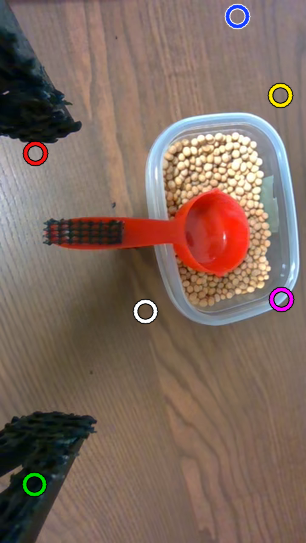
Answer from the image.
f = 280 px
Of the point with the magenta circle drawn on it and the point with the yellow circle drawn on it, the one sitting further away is the point with the yellow circle drawn on it.
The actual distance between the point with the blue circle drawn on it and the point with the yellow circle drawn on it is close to 8.6 centimeters.
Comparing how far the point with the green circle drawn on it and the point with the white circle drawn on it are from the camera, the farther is the point with the white circle drawn on it.
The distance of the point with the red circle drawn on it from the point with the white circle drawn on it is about 17.7 centimeters.
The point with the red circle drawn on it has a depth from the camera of 23.7 centimeters.
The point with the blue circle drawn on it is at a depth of 27.2 centimeters.
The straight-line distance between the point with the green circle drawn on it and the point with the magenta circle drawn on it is 21.9 centimeters.
